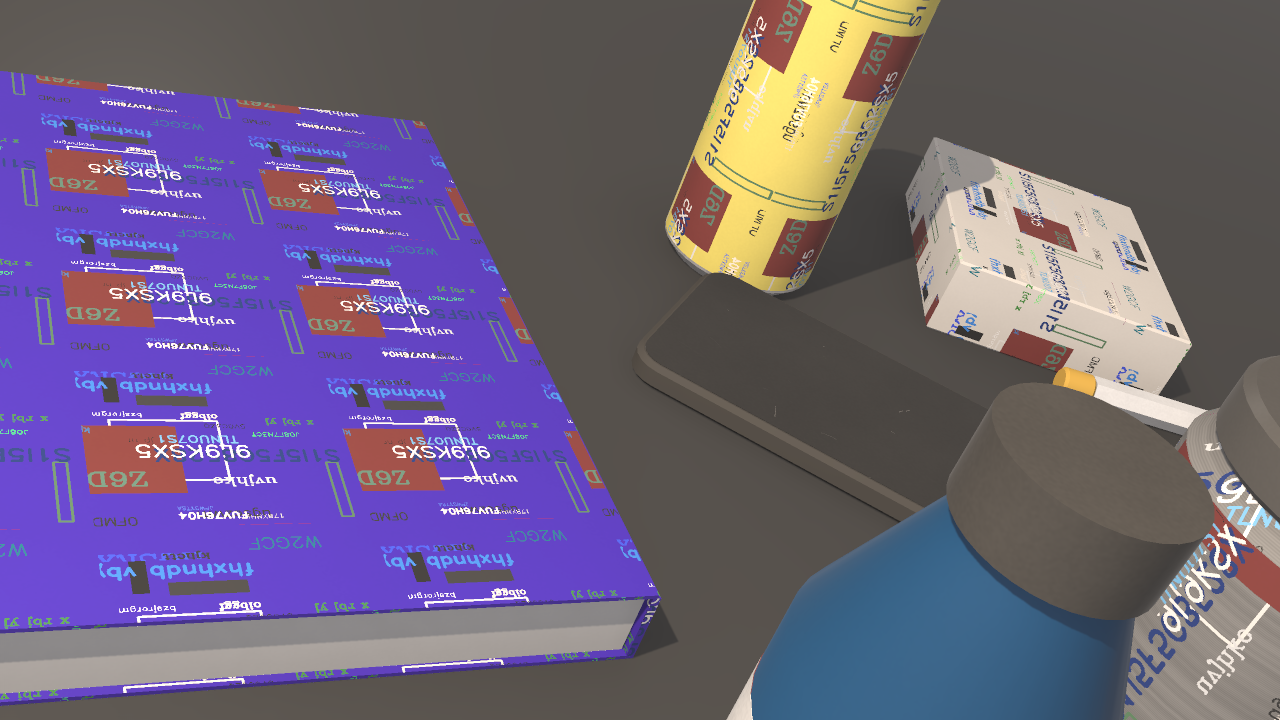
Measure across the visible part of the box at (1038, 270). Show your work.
True span ~ 10.6 cm
Opposite edges: (910, 224), (1181, 323)
Span in the image = sqrt((1181 - 910)**2 + (323 - 224)**2) = 289 px
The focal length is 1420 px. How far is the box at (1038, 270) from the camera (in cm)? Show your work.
Distance = focal length * true span / span in the image = 1420 * 10.6 / 289 = 52.1 cm
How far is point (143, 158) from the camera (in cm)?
38.2
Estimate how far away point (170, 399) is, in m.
0.31
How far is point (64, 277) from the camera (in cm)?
33.1
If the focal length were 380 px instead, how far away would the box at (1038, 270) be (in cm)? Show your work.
Distance = focal length * true span / span in the image = 380 * 10.6 / 289 = 13.9 cm
